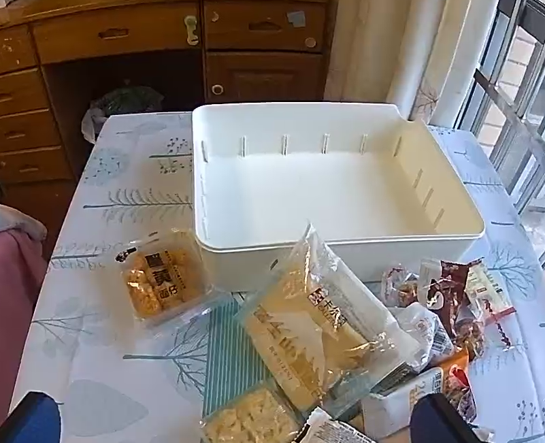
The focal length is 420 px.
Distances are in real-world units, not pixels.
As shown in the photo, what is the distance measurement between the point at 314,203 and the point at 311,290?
0.215m

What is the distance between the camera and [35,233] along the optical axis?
75.4 centimetres

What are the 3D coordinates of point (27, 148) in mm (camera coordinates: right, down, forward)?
(-846, -285, 1279)

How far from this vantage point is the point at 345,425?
31.3cm

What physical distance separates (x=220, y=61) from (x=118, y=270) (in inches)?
33.69

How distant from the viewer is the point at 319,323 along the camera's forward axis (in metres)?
0.345

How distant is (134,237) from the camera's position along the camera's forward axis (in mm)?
497

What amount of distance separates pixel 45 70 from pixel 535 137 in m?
1.272

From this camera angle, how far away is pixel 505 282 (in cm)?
49.3

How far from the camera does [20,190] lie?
142.4 cm

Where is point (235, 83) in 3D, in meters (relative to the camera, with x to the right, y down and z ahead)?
(-0.101, -0.412, 1.197)

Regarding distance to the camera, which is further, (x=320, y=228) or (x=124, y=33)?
(x=124, y=33)

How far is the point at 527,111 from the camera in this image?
65.8 cm

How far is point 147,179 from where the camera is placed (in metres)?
0.566

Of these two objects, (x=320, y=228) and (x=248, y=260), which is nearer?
(x=248, y=260)

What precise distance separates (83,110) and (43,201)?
37.1cm

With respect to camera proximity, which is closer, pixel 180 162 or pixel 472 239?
pixel 472 239

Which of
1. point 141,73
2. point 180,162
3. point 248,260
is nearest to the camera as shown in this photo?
point 248,260

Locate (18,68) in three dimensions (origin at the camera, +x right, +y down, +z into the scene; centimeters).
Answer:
(-75.5, -50.0, 105.4)

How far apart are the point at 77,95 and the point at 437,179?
1287 mm

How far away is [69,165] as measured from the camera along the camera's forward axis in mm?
1364

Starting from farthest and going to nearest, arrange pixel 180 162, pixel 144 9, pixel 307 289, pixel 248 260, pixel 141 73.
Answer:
pixel 141 73
pixel 144 9
pixel 180 162
pixel 248 260
pixel 307 289

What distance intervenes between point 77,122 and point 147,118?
2.819 feet
